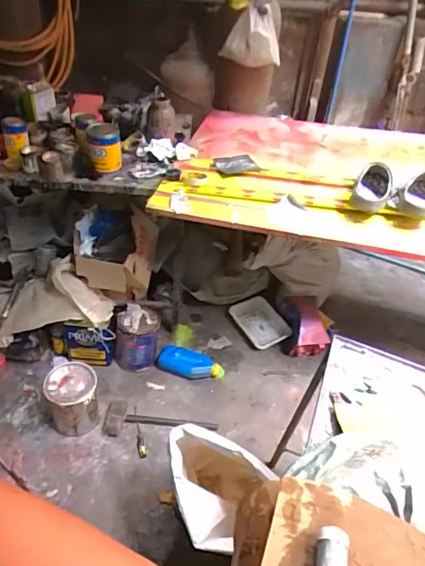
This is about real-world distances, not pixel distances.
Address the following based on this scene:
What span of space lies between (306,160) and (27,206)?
127.8cm

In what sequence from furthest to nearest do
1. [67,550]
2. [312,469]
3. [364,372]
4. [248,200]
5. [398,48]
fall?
[398,48]
[248,200]
[364,372]
[312,469]
[67,550]

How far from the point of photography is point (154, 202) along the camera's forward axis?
4.263ft

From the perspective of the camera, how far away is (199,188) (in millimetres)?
1351

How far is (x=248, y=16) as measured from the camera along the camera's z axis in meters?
1.358

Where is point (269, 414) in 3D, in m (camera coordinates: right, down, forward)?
(0.215, 0.501, 1.672)

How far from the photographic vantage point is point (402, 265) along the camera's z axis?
91.24 inches

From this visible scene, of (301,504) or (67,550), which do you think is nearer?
(67,550)

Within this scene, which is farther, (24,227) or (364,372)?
(24,227)

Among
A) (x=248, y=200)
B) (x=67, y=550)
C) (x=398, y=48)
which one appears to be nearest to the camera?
(x=67, y=550)

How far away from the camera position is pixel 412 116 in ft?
6.680

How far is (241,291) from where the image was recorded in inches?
79.80

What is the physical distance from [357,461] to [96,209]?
1.393m

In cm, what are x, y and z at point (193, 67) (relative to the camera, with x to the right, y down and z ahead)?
(-7.1, -82.1, 166.2)

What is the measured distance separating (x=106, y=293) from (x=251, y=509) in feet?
4.121

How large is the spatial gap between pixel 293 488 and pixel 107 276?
123.7 centimetres

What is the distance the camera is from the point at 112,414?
1620 millimetres

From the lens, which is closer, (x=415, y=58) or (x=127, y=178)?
(x=127, y=178)

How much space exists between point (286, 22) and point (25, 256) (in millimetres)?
1418

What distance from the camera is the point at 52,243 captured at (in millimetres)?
1847

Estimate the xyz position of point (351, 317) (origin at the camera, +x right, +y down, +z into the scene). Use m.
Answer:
(0.698, 0.175, 2.204)

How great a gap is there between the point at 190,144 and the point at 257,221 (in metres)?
0.496

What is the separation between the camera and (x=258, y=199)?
132.4 centimetres
